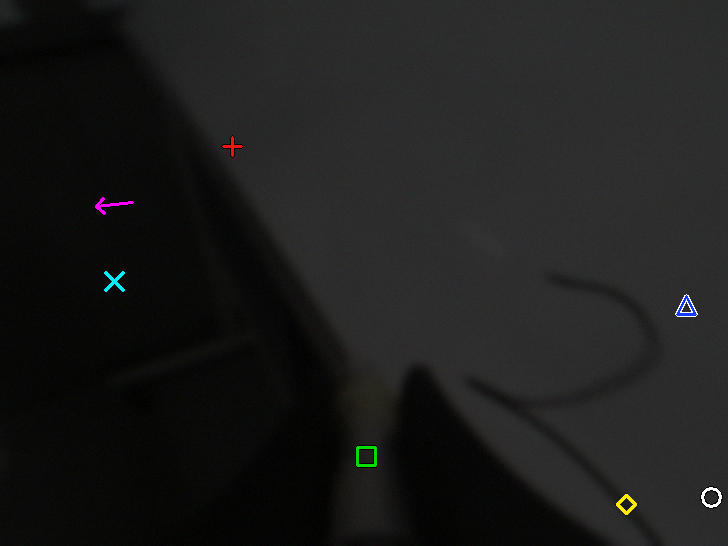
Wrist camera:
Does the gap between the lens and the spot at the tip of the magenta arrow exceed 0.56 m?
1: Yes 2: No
1
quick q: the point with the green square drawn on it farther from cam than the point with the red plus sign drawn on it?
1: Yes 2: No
2
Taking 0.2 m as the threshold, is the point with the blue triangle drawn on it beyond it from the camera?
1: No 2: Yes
2
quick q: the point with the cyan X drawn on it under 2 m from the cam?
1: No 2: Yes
2
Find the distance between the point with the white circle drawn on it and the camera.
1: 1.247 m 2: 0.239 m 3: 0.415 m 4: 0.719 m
2
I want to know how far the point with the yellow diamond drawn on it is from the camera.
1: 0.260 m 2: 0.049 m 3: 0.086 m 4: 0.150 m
1
